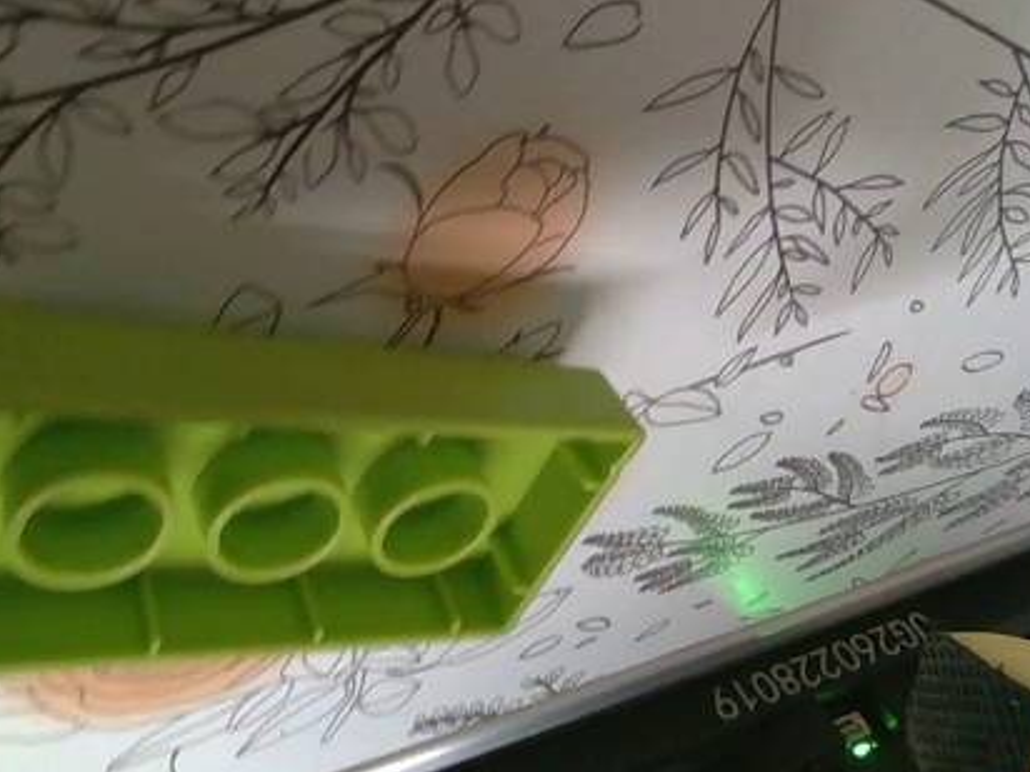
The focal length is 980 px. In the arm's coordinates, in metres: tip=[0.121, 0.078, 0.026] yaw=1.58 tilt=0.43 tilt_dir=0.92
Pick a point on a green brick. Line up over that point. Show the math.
Green brick: pixel (233, 503)
Going straight down, the gripper lands at: (409, 612)
Offset right in the image ~ -0.015 m
Offset up in the image ~ 0.022 m
Image right, in the arm's axes = (cos(yaw), sin(yaw)) = (cos(1.58), sin(1.58)) = (-0.009, 1.000)
Image up, in the arm's axes = (-sin(yaw), cos(yaw)) = (-1.000, -0.009)
Move = offset right * image right + offset up * image up = -0.015 * (-0.009, 1.000) + 0.022 * (-1.000, -0.009) = (-0.022, -0.015) m
New position = tip + move = (0.121, 0.078) + (-0.022, -0.015) = (0.099, 0.063) m
Distance to move = sqrt((-0.022)**2 + (-0.015)**2) = 0.027 m
Lined up before the move (within 0.02 m)? 0.027 >= 0.02, so no
